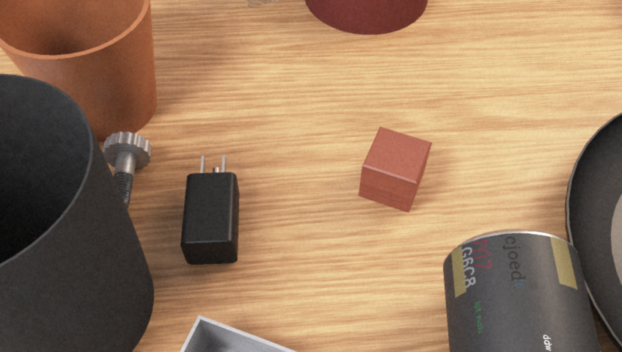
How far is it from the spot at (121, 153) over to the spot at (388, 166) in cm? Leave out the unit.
16.2
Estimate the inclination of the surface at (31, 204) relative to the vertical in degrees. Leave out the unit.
3
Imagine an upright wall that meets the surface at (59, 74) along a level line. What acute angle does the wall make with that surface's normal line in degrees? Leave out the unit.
81
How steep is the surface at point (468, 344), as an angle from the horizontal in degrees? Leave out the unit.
62
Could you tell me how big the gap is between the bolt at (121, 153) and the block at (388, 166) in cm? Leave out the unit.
13.1
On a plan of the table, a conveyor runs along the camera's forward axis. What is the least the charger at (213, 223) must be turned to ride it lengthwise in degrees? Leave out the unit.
3
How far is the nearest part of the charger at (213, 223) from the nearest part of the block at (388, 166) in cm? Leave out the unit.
7.3
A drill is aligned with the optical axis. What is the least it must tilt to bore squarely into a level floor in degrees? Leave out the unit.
36
